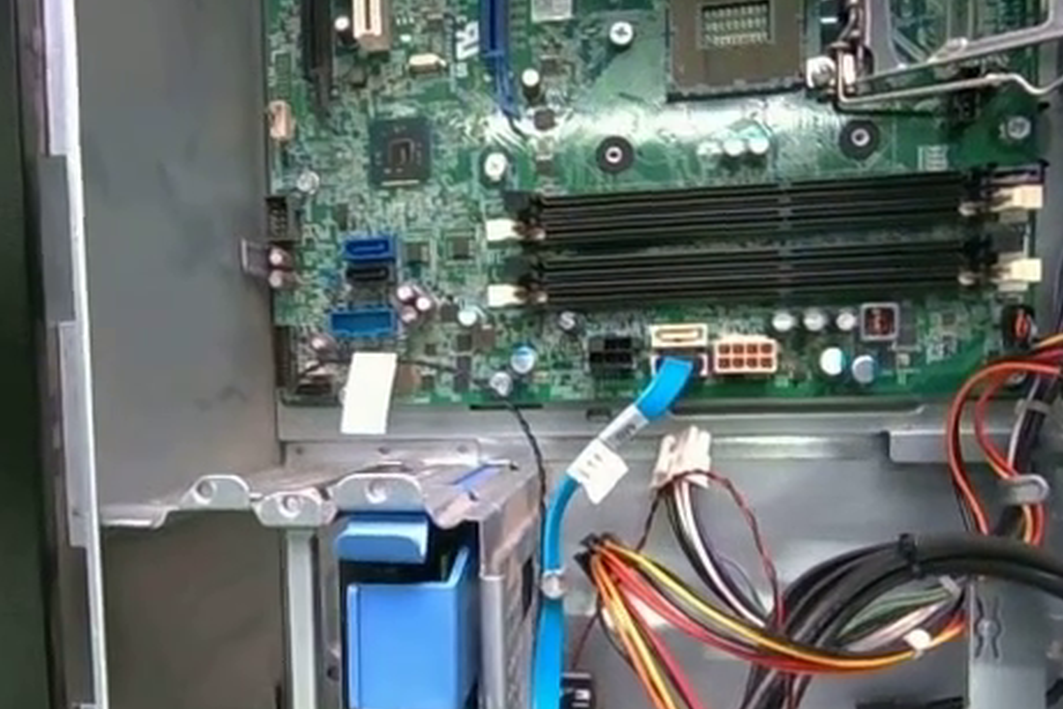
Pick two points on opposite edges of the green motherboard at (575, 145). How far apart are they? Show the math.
True size ≈ 24.7 cm
Endpoints: (271, 145), (1041, 145)
Size in the image = 1041 - 271 = 770 px
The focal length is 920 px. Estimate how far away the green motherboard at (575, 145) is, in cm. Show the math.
Distance from the camera = focal length · true size / size in the image = 920 · 24.7 / 770 = 29.5 cm
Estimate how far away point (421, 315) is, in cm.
31.6
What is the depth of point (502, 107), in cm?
29.9
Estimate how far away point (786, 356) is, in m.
0.292
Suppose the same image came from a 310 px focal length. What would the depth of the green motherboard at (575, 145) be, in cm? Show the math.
Distance from the camera = focal length · true size / size in the image = 310 · 24.7 / 770 = 9.9 cm
